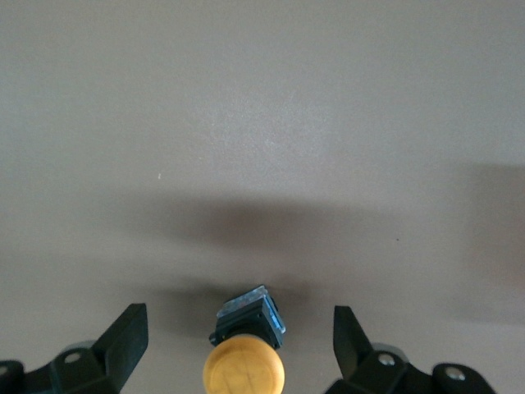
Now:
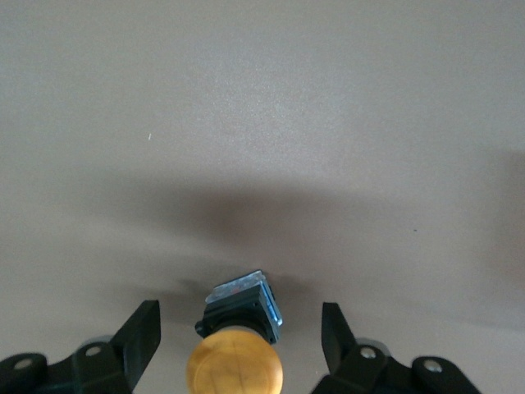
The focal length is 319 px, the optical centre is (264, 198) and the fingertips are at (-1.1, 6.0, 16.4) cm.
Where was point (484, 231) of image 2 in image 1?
[459, 235]
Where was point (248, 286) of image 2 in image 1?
[253, 300]
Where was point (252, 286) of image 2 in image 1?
[256, 300]
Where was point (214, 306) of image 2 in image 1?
[224, 320]
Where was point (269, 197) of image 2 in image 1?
[267, 216]
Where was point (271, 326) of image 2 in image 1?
[274, 333]
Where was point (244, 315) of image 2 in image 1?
[249, 324]
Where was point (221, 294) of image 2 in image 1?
[230, 308]
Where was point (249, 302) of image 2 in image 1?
[254, 313]
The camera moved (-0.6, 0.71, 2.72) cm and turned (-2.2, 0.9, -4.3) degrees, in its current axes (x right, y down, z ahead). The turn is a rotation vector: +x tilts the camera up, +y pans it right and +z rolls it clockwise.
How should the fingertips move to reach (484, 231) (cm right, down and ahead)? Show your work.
Match in image 1: (459, 235)
Lens distortion: small
Corrected for the turn = (459, 235) rotated by (2.2, -0.9, 4.3) degrees = (449, 236)
Disparity in x = 449 - 484 = -35 px
Pixels from centre = 449 - 264 = 185 px
Depth = (focal length * move right - pixels from centre * move ahead) / disparity = (319 * (-0.6) - 185 * 2.72) / (-35) = (-191.4 - 503.2) / (-35) = -694.6 / (-35) = 19.8 cm
Right of the camera ≈ 13.8 cm
Down from the camera ≈ 2.1 cm
From the fingertips = (right, down, depth) - fingertips = (13.8, 2.1, 19.8) - (-1.1, 6.0, 16.4) = (14.9, -3.9, 3.4) cm
Is that point where the fingertips would close? no
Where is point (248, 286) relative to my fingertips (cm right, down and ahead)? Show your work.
Match in image 1: (253, 300)
Lens distortion: small
Corrected for the turn = (253, 300) rotated by (2.2, -0.9, 4.3) degrees = (241, 285)
Disparity in x = 241 - 248 = -7 px, too small to triangulate
Depth by eye ≈ 17.8 cm
Right of the camera = (x - centre x) * depth / focal length = (248 - 264) * 17.8 / 319 = -0.9 cm
Down from the camera = (y - centre y) * depth / focal length = (286 - 198) * 17.8 / 319 = 4.9 cm
From the fingertips = (right, down, depth) - fingertips = (-0.9, 4.9, 17.8) - (-1.1, 6.0, 16.4) = (0.2, -1.1, 1.4) cm
Is that point where the fingertips would close? no
